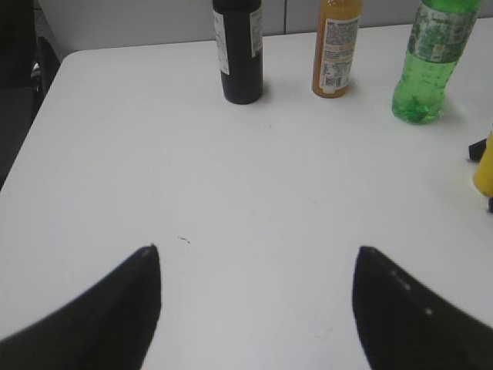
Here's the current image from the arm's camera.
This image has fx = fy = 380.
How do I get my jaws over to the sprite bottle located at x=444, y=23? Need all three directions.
right by 191mm / up by 80mm / forward by 310mm
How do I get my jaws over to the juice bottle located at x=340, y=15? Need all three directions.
right by 102mm / up by 91mm / forward by 383mm
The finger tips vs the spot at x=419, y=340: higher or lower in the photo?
higher
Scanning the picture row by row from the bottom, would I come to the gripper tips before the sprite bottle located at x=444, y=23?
yes
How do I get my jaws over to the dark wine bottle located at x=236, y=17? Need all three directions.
left by 19mm / up by 89mm / forward by 383mm
